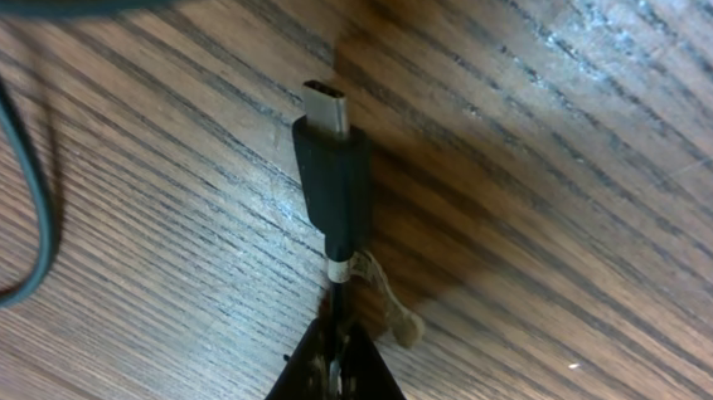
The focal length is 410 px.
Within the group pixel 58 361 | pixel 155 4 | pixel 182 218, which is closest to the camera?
pixel 155 4

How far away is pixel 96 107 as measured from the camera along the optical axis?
0.075 meters

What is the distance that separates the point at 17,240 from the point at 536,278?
12.0 cm

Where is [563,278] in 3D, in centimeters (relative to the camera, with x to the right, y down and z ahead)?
(3.9, 1.5, 7.9)

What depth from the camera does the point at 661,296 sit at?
78 millimetres

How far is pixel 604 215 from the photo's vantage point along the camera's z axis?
0.071m

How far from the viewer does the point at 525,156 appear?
68 mm

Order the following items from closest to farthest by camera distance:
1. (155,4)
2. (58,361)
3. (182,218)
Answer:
(155,4) → (182,218) → (58,361)

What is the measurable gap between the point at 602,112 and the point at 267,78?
0.173 feet

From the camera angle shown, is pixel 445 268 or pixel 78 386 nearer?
pixel 445 268

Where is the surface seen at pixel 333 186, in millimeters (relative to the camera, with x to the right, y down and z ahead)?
(-4, -2, 69)

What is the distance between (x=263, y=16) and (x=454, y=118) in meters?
0.034

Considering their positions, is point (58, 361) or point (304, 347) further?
point (58, 361)

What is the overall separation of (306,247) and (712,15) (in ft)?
0.237

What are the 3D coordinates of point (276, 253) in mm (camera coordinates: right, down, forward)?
(-17, 11, 86)

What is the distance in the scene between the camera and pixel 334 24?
2.40 inches

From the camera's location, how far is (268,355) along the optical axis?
105 millimetres

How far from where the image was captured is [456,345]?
0.093m

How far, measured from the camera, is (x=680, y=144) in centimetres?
6.3

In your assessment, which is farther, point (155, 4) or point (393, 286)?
point (393, 286)

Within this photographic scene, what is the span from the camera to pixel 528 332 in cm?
8.8

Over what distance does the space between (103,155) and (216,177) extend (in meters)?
0.024

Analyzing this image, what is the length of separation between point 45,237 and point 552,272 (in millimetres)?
111
